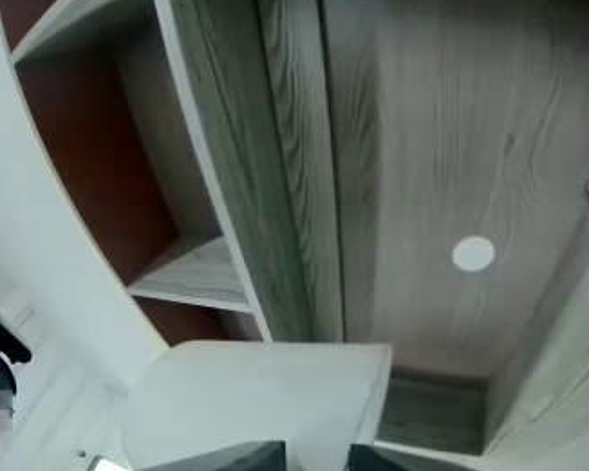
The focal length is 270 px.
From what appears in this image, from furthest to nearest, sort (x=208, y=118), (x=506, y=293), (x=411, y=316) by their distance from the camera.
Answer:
(x=411, y=316), (x=506, y=293), (x=208, y=118)

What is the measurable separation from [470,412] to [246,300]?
17.08 inches

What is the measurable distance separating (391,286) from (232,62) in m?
0.304

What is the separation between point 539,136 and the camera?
197 mm

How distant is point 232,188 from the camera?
225 millimetres

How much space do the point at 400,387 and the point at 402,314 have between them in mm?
180

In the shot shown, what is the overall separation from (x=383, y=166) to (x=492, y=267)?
17.6 centimetres

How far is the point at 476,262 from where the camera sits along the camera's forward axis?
0.932 ft

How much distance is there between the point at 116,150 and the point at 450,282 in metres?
0.457

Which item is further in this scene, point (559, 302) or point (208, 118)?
point (559, 302)

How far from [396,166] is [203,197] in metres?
0.252

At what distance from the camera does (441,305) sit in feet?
1.096

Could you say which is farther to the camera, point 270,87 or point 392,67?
point 270,87

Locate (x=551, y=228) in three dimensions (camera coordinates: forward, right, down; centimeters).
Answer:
(22.7, 27.0, -2.5)

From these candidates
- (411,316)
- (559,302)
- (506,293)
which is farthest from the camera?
(411,316)

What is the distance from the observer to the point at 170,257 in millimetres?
382

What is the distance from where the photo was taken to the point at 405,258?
0.319 metres

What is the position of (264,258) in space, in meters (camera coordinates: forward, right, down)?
(0.273, -0.030, 0.023)

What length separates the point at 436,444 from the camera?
323mm

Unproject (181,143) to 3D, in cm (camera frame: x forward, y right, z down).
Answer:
(34.8, -14.2, -12.1)

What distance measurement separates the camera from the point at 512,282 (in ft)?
0.904

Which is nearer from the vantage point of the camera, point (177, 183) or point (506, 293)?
point (506, 293)

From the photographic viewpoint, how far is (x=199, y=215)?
0.402 metres
